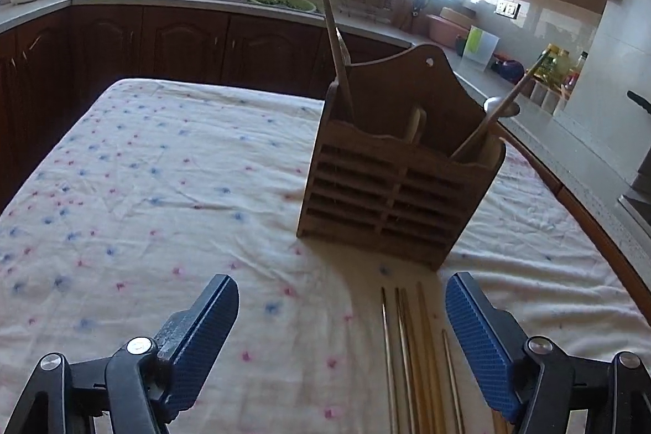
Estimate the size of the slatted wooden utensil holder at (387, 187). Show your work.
Physical span ≈ 18.8 cm
Opposite edges: (384, 252), (435, 46)
Span in pixels = √((435 - 384)² + (252 - 46)²) = 212 px
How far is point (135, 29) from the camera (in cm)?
103.3
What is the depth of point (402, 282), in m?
0.288
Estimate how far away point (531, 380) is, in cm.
6.3
